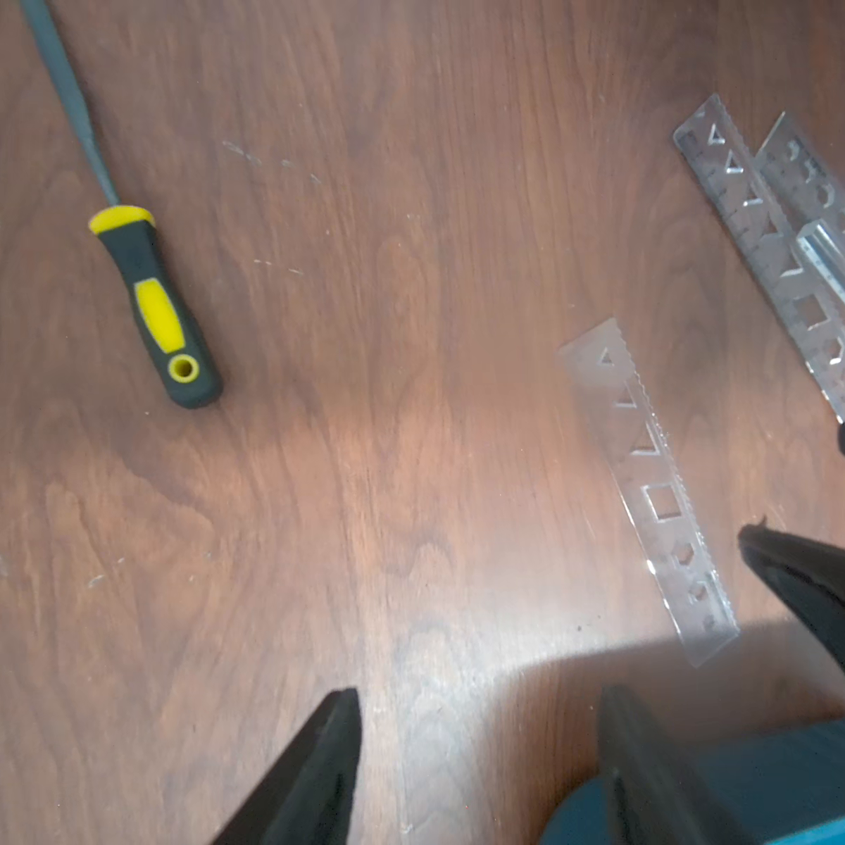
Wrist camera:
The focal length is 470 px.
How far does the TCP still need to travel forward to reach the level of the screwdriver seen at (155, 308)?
89 millimetres

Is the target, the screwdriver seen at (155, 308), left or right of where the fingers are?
Left

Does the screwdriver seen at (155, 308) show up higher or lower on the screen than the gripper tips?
Higher

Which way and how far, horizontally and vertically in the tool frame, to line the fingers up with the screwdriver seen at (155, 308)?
Left by 105 millimetres, up by 52 millimetres

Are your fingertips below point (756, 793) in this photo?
No

